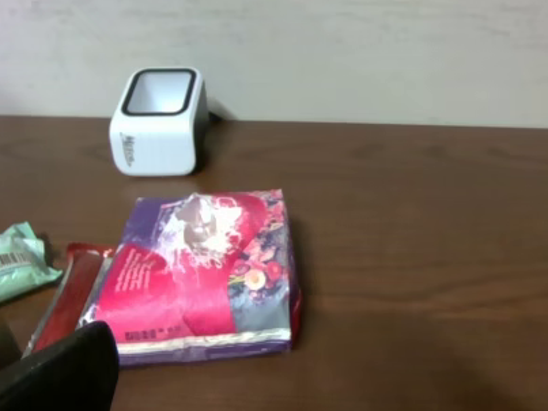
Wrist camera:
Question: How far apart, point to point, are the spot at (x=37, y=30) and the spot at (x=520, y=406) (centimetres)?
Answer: Around 66.7cm, point to point.

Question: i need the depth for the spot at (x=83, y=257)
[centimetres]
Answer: 35.2cm, roughly.

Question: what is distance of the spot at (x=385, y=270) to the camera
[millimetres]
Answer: Around 347mm.

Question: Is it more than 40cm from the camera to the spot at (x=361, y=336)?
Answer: no

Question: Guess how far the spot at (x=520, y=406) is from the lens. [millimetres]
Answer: The depth is 239mm.

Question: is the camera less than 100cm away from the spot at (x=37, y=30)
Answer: yes

